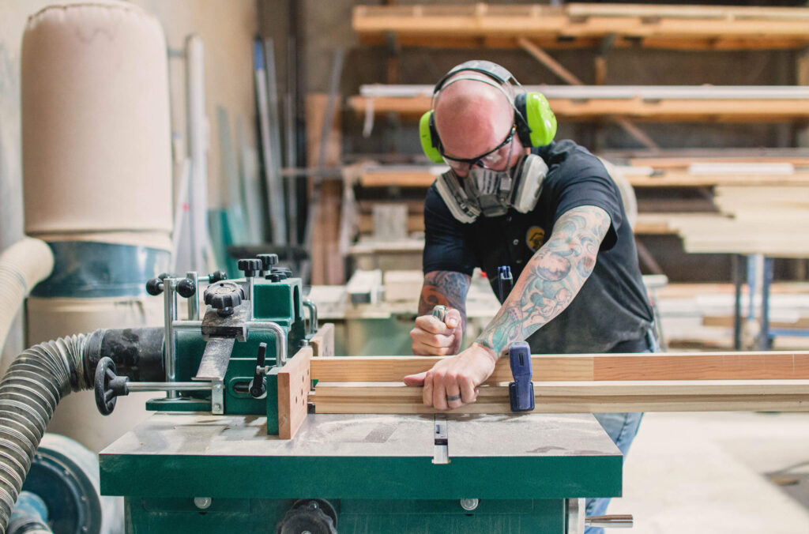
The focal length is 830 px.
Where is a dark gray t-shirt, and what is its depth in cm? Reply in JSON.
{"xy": [528, 232], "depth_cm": 144.8}
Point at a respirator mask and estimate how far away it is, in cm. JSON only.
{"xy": [494, 189], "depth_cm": 139.1}
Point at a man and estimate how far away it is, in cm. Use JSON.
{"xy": [524, 236], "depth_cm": 145.3}
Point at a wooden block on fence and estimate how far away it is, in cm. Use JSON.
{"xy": [294, 392], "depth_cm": 110.2}
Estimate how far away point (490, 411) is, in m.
1.167
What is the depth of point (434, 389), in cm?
114.6
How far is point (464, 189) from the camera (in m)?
1.422
